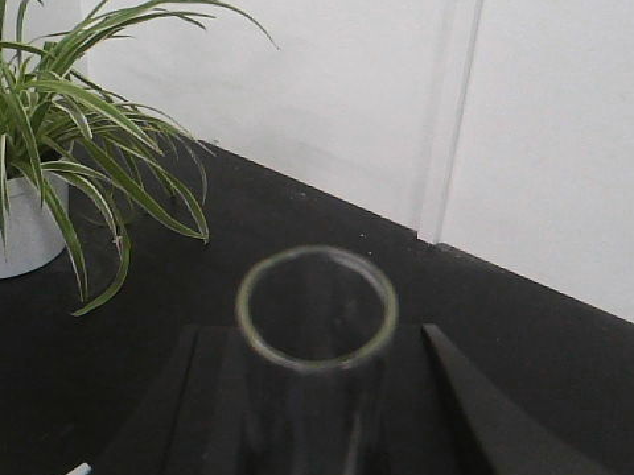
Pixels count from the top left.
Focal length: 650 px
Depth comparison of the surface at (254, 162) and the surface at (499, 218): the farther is the surface at (254, 162).
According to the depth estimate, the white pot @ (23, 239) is 28 inches from the camera.
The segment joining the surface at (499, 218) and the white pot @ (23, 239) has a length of 21 inches.
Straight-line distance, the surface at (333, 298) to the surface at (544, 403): 23 inches.
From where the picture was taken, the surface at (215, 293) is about 29 inches away.
